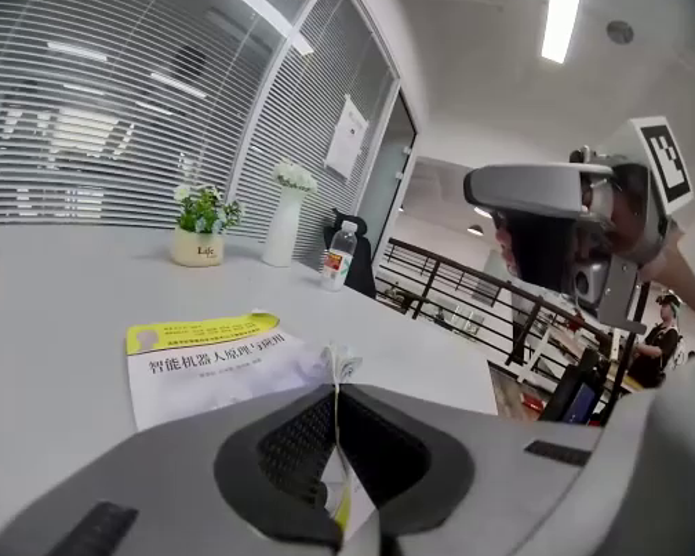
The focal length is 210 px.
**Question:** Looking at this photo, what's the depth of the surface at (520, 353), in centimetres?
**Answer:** 212 centimetres

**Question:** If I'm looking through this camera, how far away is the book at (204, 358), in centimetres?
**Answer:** 18 centimetres

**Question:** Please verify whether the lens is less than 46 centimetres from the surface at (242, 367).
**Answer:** yes

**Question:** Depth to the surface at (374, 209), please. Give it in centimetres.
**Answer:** 234 centimetres

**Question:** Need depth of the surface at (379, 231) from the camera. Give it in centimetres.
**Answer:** 263 centimetres

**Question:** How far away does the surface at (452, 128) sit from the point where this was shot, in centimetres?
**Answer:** 225 centimetres

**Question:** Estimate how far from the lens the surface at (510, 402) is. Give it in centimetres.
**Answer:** 148 centimetres

